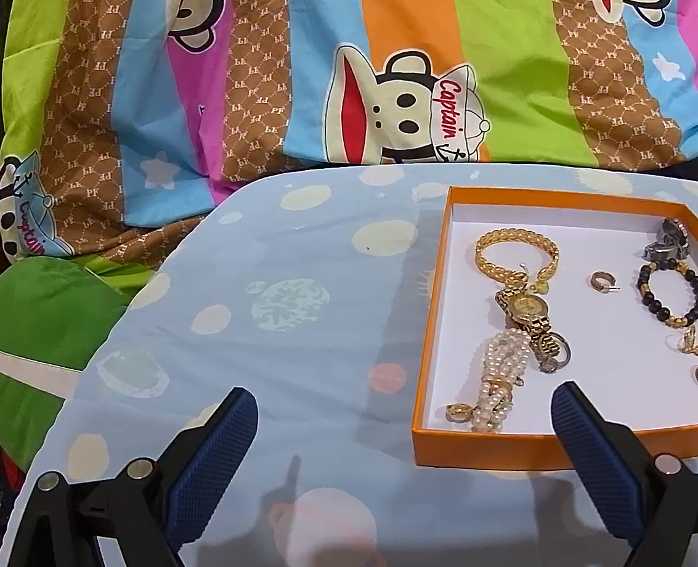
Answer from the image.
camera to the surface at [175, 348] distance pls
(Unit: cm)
22.9
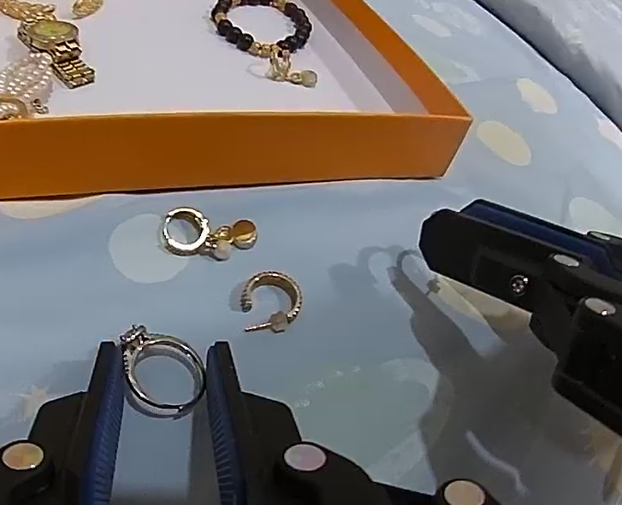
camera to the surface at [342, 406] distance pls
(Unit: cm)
14.3
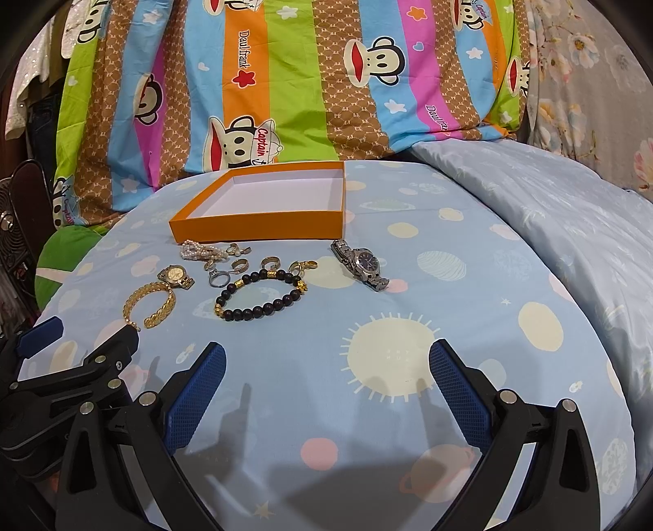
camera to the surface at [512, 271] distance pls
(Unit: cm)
20.9
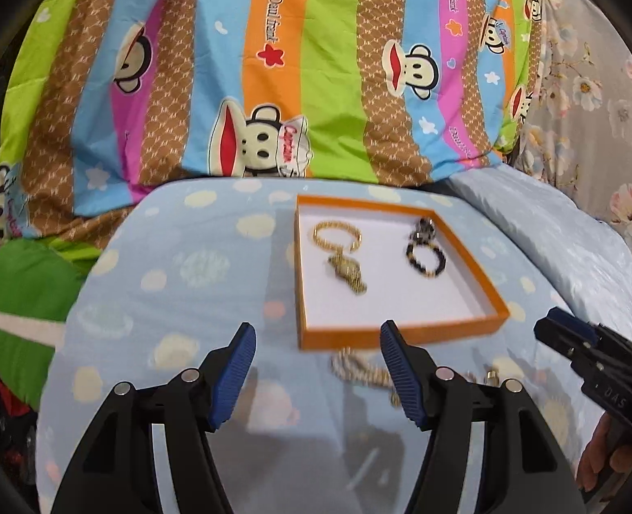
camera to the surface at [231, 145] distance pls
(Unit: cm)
44.0
